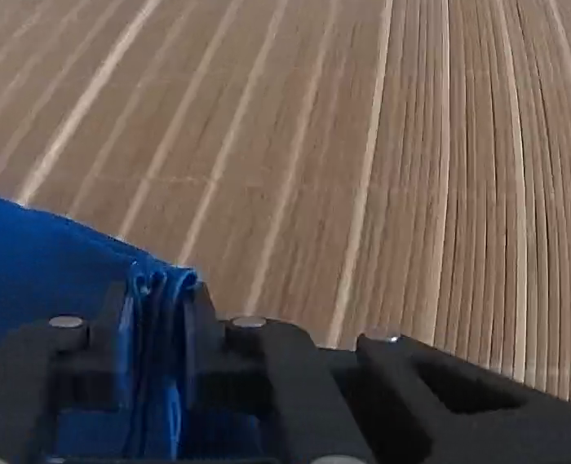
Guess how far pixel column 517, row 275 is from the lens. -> about 7.3 in
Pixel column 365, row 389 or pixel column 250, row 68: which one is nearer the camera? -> pixel column 365, row 389
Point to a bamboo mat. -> column 326, row 26
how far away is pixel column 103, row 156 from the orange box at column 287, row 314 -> not in view
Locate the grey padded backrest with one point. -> no grey padded backrest visible
